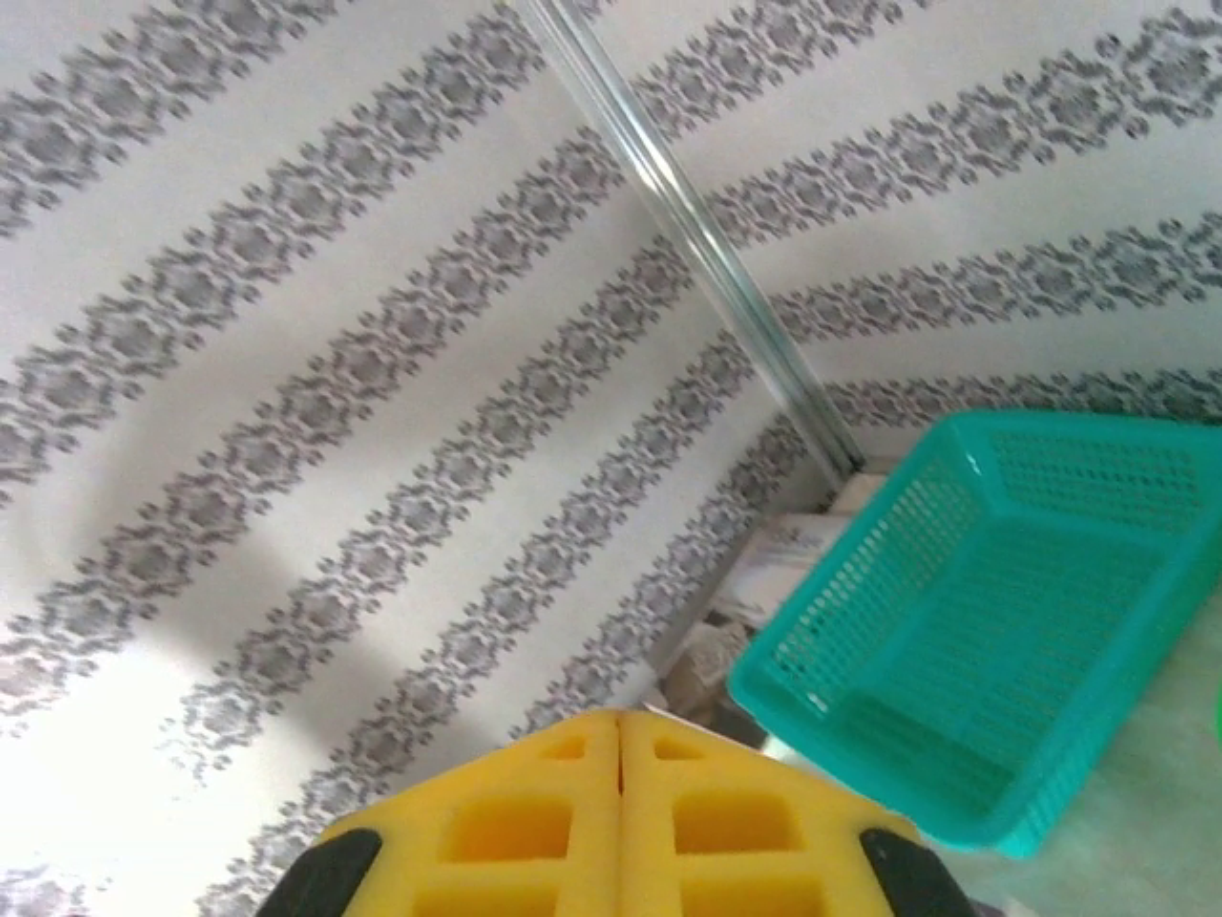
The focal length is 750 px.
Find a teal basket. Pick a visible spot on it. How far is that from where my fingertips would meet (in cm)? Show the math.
Where the fingertips would meet: at (616, 750), depth ≈ 9.3 cm
Teal basket: at (961, 658), depth ≈ 63.2 cm
Ahead = object depth − fingertip depth = 63.2 − 9.3 = 53.9 cm
Right of the fingertips ≈ 29.6 cm
Down from the fingertips ≈ 12.7 cm
Total distance = √(ahead² + right² + down²) = √(53.9² + 29.6² + 12.7²) = 62.8 cm
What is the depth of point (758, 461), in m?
0.92
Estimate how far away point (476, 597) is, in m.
0.75
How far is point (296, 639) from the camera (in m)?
0.67
